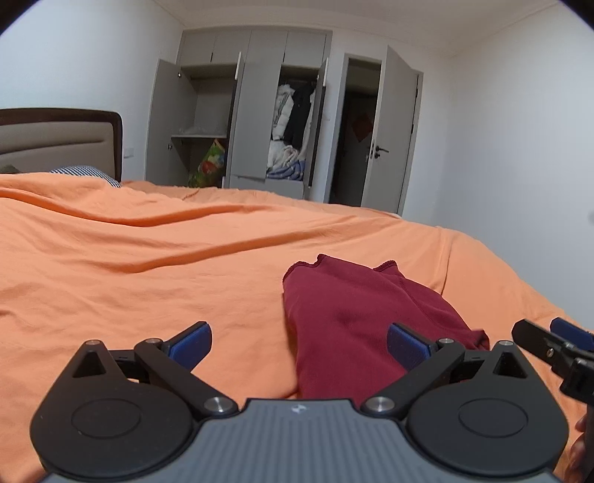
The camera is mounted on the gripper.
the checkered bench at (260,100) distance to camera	Not in the image
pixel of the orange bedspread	(148,268)
